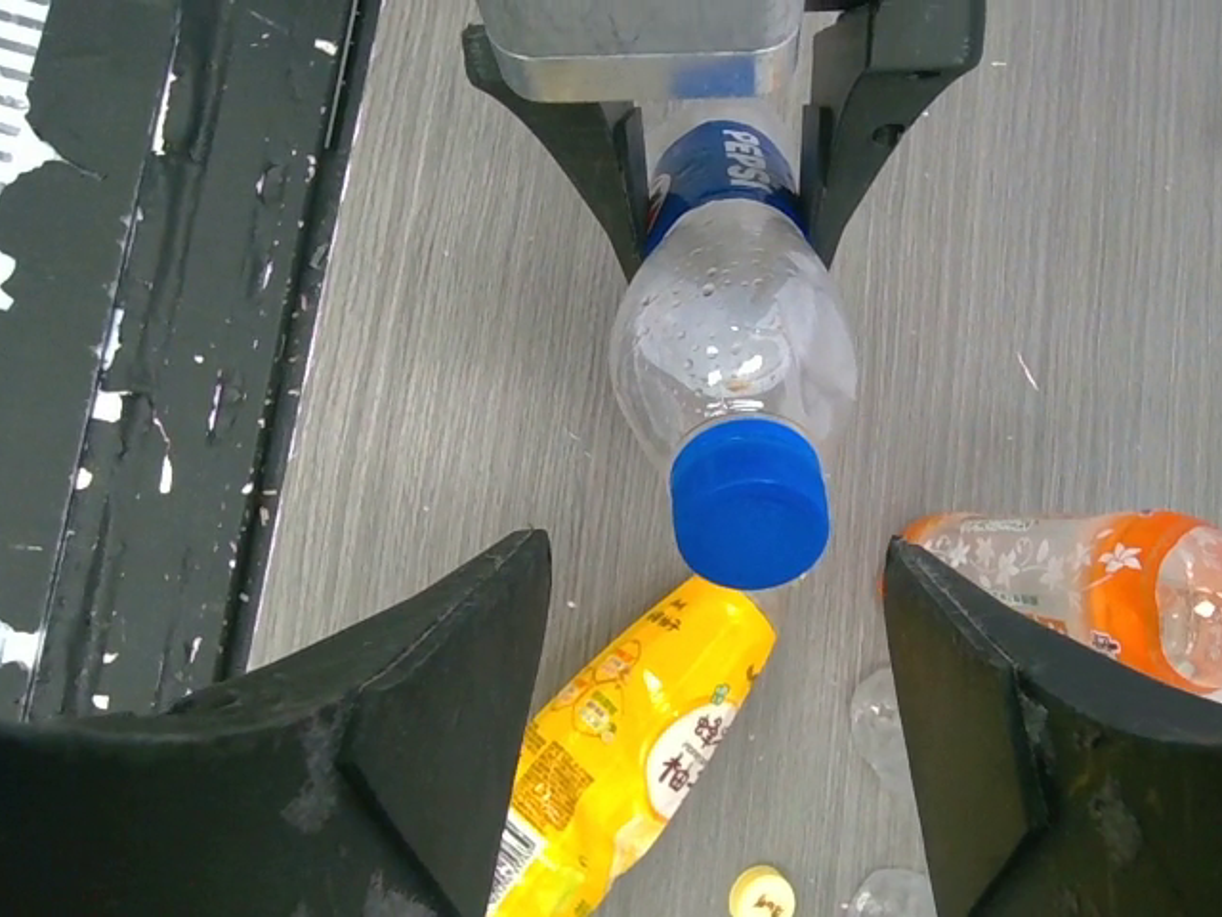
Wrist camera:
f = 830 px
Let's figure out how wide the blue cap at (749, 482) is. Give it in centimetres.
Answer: About 2.9 cm
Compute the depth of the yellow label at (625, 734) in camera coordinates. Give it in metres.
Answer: About 0.329 m
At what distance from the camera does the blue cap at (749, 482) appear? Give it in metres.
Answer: About 0.149 m
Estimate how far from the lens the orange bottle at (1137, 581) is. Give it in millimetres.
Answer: About 281 mm
